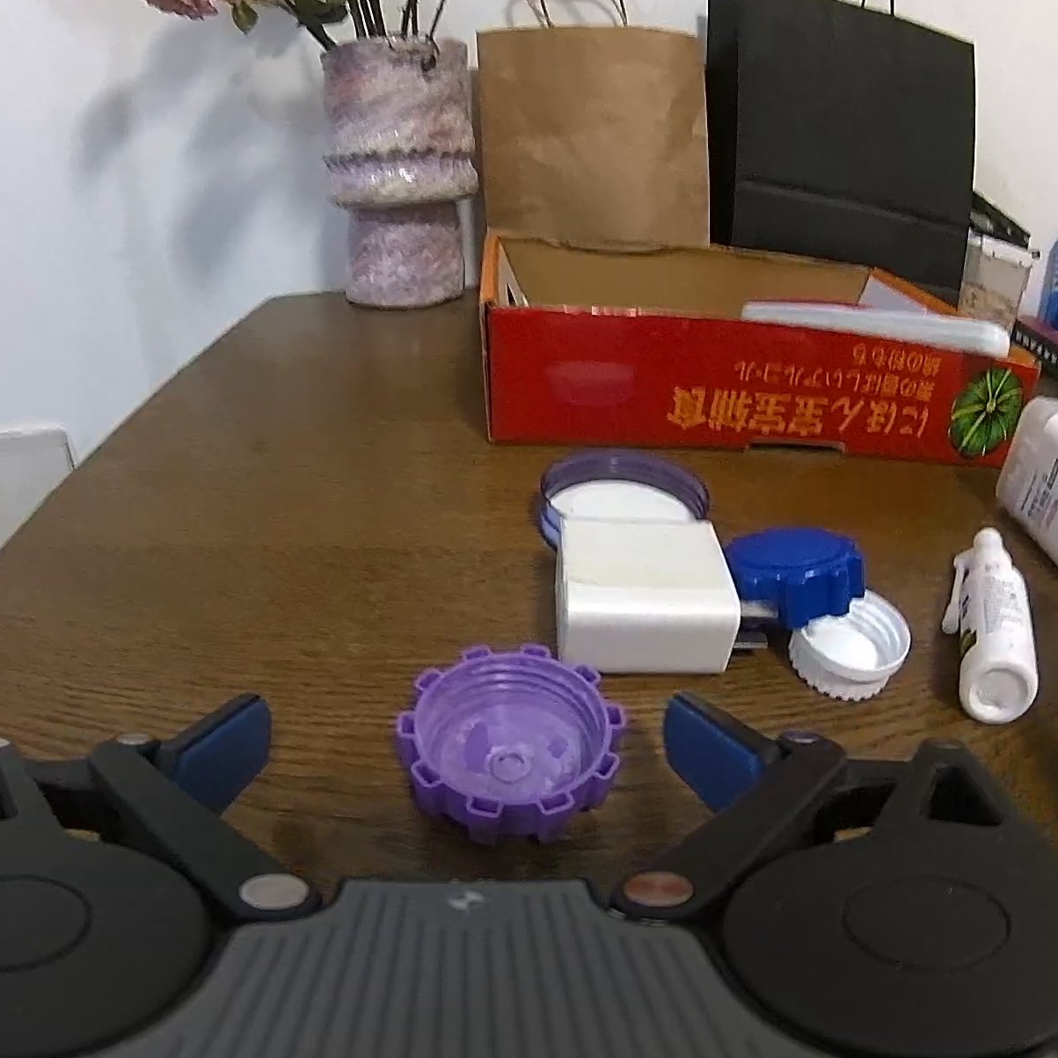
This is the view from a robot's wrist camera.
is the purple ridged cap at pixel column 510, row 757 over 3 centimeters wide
yes

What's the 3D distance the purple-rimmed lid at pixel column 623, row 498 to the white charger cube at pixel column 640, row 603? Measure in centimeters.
9.9

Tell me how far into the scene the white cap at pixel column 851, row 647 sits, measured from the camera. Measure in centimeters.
17.2

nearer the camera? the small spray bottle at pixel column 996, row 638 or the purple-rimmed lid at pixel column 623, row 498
small spray bottle

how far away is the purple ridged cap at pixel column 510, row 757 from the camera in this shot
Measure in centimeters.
14.7

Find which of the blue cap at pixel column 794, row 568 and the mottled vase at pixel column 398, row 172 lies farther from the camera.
mottled vase

